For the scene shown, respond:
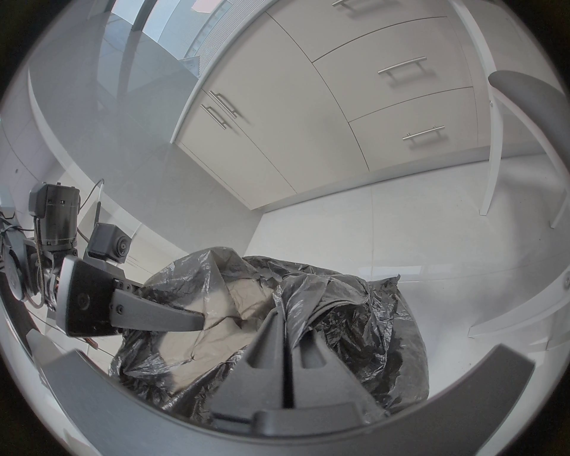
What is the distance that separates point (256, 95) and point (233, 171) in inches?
17.19

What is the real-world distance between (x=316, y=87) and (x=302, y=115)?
4.43 inches

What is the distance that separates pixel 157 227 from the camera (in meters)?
0.626

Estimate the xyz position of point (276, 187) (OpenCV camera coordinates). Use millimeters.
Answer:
(-41, -219, 816)

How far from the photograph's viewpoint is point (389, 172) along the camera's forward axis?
0.563m

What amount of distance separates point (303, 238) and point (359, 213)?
285mm

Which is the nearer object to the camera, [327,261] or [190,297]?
[190,297]

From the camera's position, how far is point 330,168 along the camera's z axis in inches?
24.05

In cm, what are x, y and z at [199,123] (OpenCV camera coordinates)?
(-39.3, -48.9, 57.8)

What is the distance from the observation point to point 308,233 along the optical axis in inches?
29.35

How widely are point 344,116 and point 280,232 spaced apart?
2.143 ft

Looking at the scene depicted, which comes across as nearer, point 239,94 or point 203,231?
point 239,94

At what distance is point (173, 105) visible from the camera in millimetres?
678

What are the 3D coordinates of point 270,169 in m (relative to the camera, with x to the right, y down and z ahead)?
(-0.065, -0.284, 0.721)

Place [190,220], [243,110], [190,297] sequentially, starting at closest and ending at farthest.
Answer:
1. [190,297]
2. [243,110]
3. [190,220]

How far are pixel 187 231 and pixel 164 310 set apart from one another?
79.5 centimetres

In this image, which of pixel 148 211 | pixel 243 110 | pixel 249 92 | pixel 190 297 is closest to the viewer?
pixel 190 297

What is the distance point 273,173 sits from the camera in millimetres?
738

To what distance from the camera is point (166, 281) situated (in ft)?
0.321

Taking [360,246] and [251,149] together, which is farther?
[251,149]

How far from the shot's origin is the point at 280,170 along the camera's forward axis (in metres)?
0.710

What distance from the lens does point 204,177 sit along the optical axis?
2.766 ft

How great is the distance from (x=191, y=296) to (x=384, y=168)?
2.397 feet
